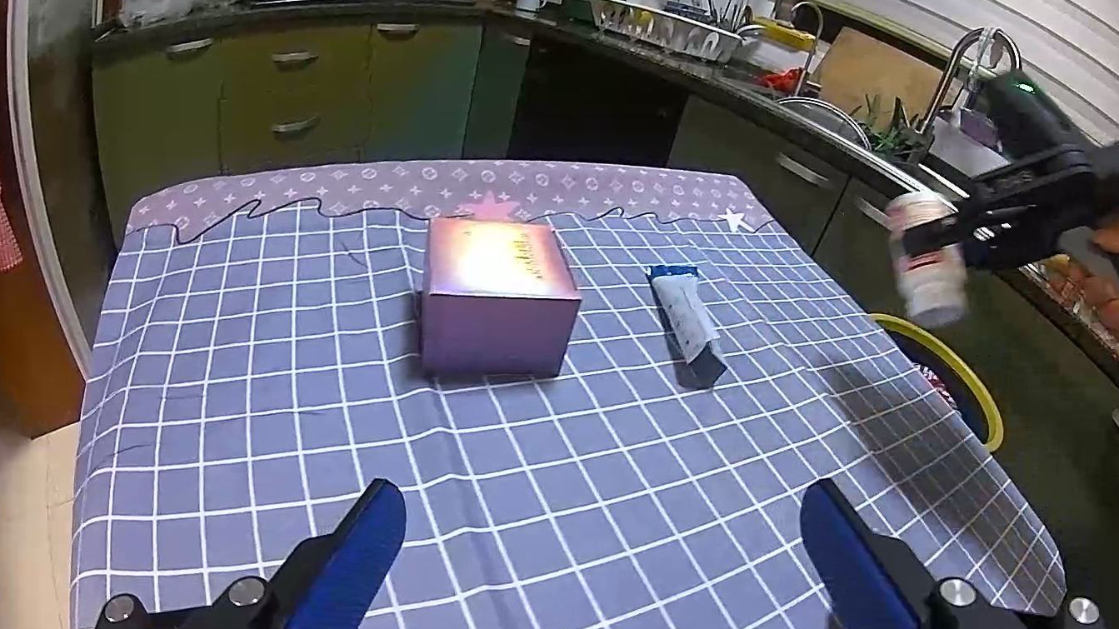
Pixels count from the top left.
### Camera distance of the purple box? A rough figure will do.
0.24m.

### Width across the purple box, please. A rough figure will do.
0.08m.

